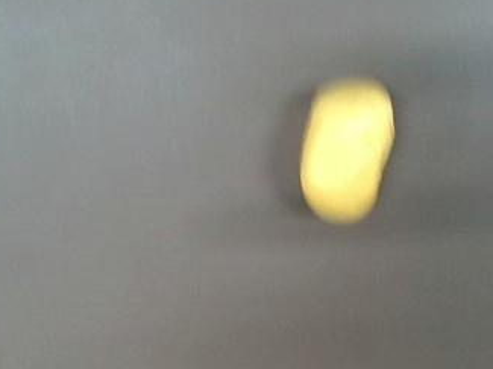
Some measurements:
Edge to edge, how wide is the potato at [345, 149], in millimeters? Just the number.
59
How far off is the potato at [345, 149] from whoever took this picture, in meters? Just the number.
0.373
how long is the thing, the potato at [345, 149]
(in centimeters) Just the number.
10.2
